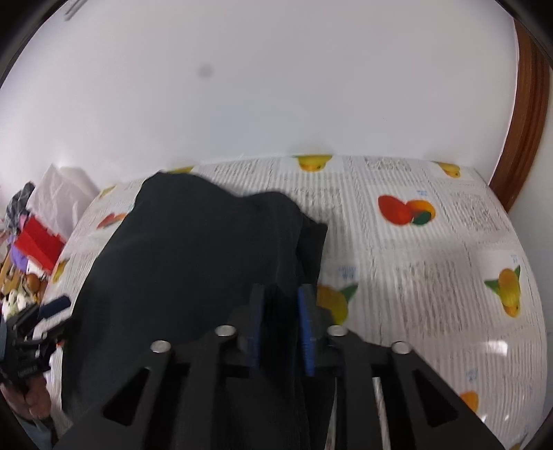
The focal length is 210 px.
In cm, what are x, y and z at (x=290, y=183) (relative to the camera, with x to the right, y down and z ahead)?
(1.3, -6.9, 28.5)

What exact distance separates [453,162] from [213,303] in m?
0.433

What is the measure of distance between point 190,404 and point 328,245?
191mm

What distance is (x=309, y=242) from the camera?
17.9cm

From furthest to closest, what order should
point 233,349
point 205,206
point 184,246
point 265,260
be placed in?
point 205,206 → point 184,246 → point 265,260 → point 233,349

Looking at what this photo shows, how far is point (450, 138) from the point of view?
0.249 metres

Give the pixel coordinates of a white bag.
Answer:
[65,190]

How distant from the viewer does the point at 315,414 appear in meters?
0.101

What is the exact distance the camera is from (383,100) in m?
0.239

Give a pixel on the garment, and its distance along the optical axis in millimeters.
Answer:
(193, 256), 157 millimeters

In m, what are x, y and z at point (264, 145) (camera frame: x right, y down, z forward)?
(-0.025, -0.145, 0.327)

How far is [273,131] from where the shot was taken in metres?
0.307

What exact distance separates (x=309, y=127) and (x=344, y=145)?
0.063 m

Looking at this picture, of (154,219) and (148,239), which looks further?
(154,219)

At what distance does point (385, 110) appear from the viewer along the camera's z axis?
250mm

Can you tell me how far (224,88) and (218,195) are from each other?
0.184 meters

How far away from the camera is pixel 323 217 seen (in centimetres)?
23.7

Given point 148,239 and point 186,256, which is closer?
point 186,256

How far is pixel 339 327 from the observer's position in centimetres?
7.8
